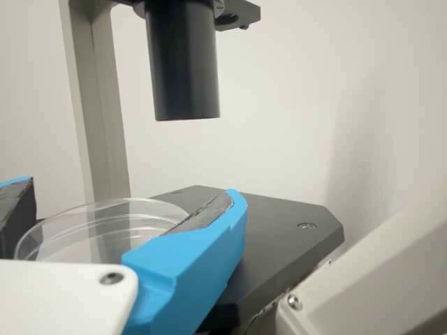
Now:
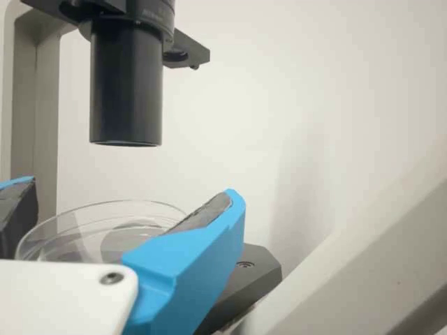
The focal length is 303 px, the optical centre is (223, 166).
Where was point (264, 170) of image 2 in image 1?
[318, 132]
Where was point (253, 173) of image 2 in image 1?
[306, 136]
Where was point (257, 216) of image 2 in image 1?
[311, 180]
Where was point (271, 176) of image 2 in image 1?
[326, 139]
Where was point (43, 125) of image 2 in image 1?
[106, 102]
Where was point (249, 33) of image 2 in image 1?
out of view
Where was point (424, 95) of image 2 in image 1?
out of view
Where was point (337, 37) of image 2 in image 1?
out of view
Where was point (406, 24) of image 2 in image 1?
out of view
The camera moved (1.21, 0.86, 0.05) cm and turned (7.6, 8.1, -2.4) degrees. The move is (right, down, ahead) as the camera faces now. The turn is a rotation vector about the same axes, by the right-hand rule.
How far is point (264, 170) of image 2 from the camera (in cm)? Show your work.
In image 1: (318, 132)
Lens distortion: small
With the camera's turn undone = (318, 132) rotated by (-7.6, -8.1, 2.4) degrees = (273, 176)
Shift in x = 273 - 264 = 9 px, too small to triangulate
Depth by eye ≈ 42.9 cm
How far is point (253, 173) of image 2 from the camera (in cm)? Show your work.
In image 1: (306, 136)
Lens distortion: small
With the camera's turn undone = (306, 136) rotated by (-7.6, -8.1, 2.4) degrees = (261, 179)
Shift in x = 261 - 253 = 8 px, too small to triangulate
Depth by eye ≈ 43.8 cm
